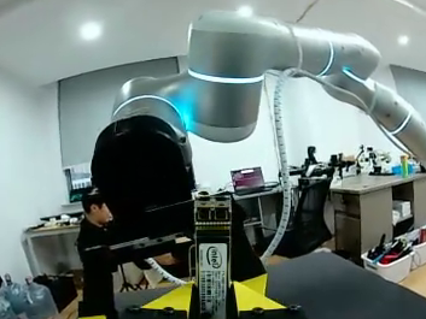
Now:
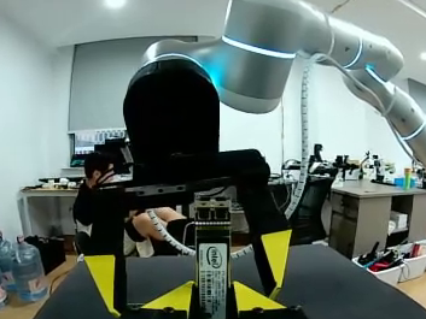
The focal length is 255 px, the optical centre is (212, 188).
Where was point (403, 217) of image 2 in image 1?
[406, 204]
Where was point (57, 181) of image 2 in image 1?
[58, 218]
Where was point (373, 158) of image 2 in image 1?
[368, 150]
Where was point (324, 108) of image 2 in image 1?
[311, 110]
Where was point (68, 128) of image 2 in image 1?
[62, 164]
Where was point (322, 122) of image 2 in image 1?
[313, 123]
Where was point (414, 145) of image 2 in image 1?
[403, 137]
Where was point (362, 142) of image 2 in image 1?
[355, 137]
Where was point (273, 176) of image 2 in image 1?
[270, 185]
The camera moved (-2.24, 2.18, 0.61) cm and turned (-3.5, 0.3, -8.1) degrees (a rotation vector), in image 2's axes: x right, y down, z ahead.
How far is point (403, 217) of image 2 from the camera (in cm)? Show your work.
Same point in image 1: (406, 204)
Lens distortion: too large to triangulate
Estimated depth ≈ 182.6 cm
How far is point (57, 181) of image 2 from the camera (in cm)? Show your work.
Same point in image 1: (58, 218)
Lens distortion: too large to triangulate
Estimated depth ≈ 242.6 cm
